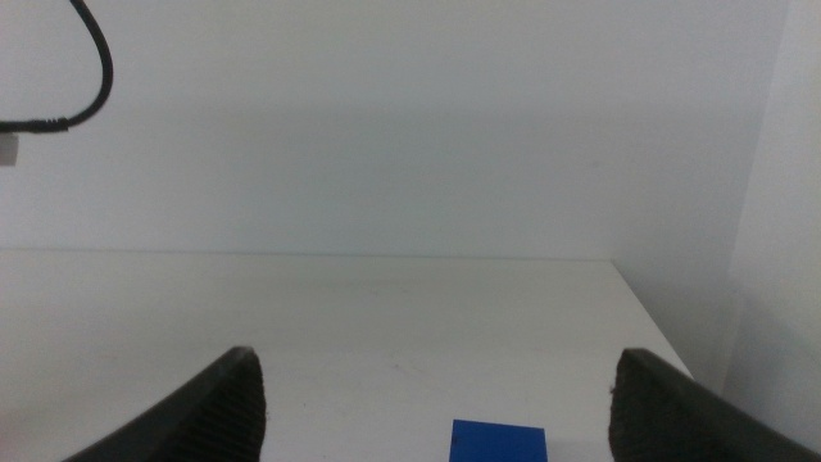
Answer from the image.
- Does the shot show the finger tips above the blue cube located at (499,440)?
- Yes.
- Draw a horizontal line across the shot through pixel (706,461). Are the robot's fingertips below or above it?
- Above.
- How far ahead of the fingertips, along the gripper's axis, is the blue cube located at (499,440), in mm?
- 167 mm.
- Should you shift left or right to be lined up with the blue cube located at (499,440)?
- Right.
